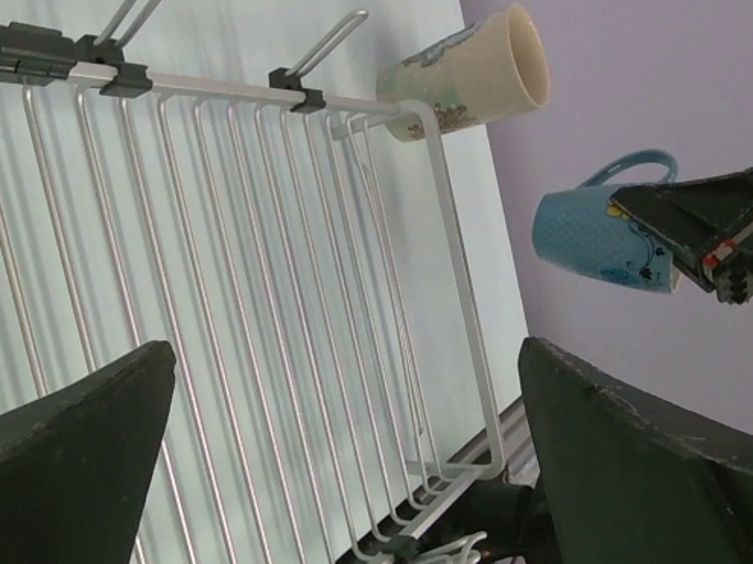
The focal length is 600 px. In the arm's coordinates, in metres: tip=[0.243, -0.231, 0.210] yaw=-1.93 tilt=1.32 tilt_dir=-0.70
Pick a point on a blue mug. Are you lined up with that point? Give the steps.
Blue mug: at (584, 234)
Spot straight below the gripper: (1, 395)
Offset right in the picture ≈ 0.323 m
Offset up in the picture ≈ 0.129 m
Picture right, in the arm's axes = (cos(yaw), sin(yaw)) = (cos(-1.93), sin(-1.93)) = (-0.352, -0.936)
Picture up, in the arm's axes = (-sin(yaw), cos(yaw)) = (0.936, -0.352)
Move = offset right * picture right + offset up * picture up = 0.323 * (-0.352, -0.936) + 0.129 * (0.936, -0.352) = (0.007, -0.348) m
New position = tip + move = (0.243, -0.231) + (0.007, -0.348) = (0.250, -0.579) m
Distance to move = sqrt(0.007^2 + (-0.348)^2) = 0.348 m
Lined up (within 0.02 m)? 0.348 >= 0.02, so no
